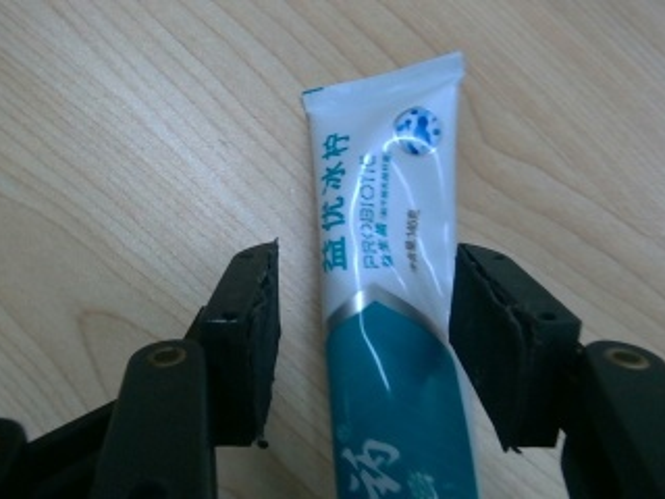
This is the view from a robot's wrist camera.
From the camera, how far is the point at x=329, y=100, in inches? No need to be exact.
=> 5 in
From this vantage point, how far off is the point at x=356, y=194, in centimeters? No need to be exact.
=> 11 cm
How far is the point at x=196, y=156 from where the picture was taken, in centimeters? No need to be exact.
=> 13 cm
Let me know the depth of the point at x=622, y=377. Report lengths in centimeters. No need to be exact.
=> 6 cm
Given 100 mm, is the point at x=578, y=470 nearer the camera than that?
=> yes
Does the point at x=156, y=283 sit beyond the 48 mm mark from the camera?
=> yes
